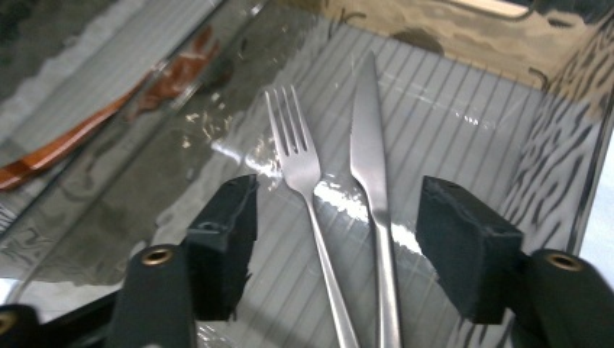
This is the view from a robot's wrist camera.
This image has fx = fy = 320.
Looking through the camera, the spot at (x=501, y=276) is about 7.1 cm away.
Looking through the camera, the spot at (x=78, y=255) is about 14.8 cm away.
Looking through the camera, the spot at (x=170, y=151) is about 17.1 cm away.
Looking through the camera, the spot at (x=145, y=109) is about 14.3 cm away.
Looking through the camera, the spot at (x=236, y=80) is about 19.0 cm away.
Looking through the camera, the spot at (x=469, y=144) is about 19.0 cm away.
